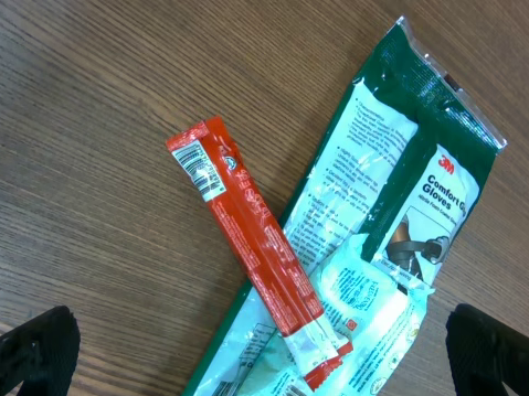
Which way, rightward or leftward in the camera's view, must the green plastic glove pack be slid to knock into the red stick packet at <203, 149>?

leftward

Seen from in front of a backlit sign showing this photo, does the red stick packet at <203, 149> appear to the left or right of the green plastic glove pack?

left

